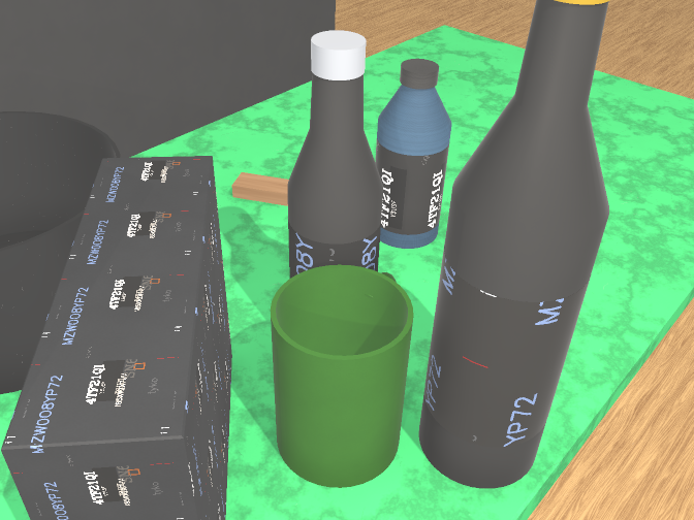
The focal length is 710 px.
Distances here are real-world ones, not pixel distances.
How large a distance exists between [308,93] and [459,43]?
0.280m

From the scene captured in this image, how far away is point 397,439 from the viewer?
43.9cm

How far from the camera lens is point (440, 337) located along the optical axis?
391 millimetres

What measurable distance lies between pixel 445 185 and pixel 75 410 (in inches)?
20.13

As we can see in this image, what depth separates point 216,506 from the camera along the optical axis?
35.9cm

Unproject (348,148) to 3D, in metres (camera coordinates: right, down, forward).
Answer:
(0.001, -0.065, 0.409)

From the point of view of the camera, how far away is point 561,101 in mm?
302

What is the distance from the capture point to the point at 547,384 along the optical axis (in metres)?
0.386

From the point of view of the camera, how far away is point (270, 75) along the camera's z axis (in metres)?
1.183

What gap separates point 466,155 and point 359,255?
359 millimetres

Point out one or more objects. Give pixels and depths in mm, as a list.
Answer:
- box (132, 357): 283 mm
- bottle (413, 157): 570 mm
- block (260, 189): 672 mm
- mug (336, 393): 379 mm

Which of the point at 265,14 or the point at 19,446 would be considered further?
the point at 265,14

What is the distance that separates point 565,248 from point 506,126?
2.42 inches

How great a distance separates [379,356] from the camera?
14.53 inches

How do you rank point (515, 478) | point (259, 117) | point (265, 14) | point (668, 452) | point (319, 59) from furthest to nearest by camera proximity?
point (668, 452) → point (265, 14) → point (259, 117) → point (515, 478) → point (319, 59)

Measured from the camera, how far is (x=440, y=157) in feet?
1.902

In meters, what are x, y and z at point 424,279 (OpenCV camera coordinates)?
(0.065, 0.016, 0.592)

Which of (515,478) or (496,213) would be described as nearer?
(496,213)
